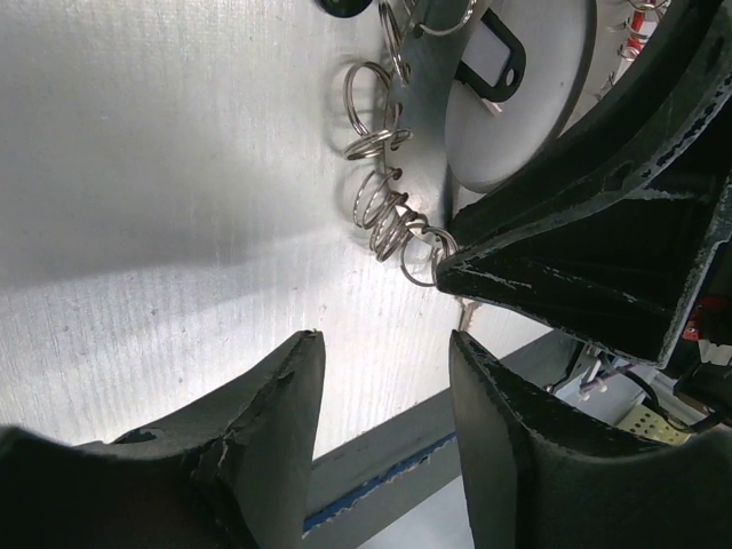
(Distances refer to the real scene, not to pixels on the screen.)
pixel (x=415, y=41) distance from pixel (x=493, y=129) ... 63 mm
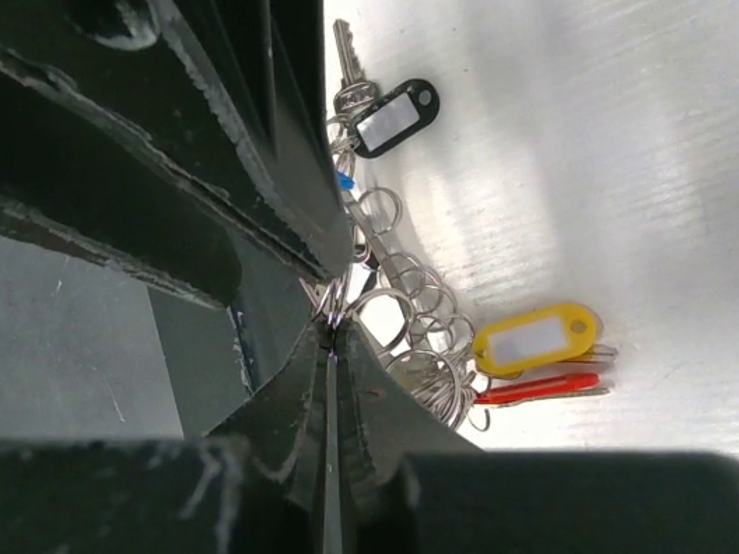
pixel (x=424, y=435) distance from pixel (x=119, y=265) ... 65 mm
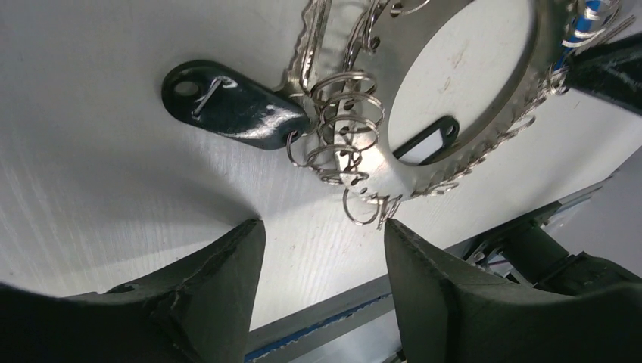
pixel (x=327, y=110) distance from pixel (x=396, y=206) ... 117 mm
